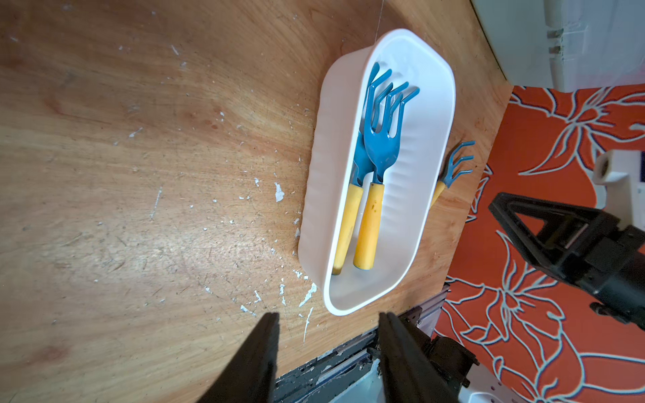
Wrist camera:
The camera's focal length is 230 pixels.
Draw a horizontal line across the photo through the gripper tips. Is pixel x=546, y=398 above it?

no

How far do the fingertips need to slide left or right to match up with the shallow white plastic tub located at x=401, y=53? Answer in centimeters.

right by 6.7

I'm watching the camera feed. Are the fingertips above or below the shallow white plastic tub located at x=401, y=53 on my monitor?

below

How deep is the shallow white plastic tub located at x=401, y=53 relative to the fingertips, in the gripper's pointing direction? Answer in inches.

6.7

